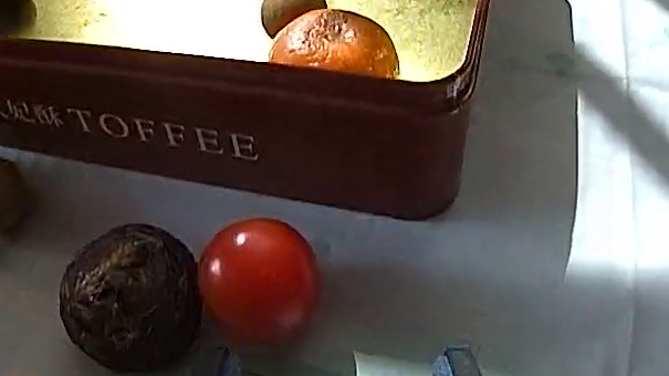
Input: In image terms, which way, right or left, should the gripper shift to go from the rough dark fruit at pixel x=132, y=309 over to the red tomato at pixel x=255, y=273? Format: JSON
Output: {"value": "right"}
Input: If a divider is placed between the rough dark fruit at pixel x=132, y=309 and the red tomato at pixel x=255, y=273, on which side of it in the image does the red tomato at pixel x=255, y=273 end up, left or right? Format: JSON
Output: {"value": "right"}
